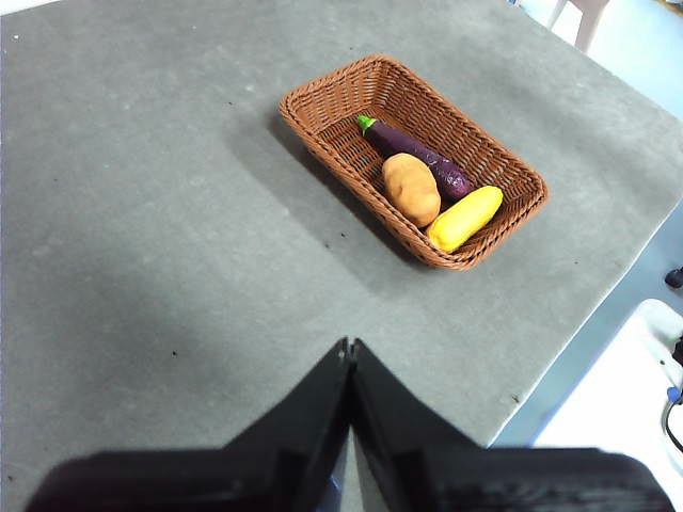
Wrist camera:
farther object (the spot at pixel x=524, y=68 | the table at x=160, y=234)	the spot at pixel x=524, y=68
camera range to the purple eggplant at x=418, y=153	59 centimeters
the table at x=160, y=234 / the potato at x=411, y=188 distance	27 centimeters
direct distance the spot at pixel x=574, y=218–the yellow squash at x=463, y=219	21 centimeters
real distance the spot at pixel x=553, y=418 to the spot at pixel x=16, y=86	71 centimeters
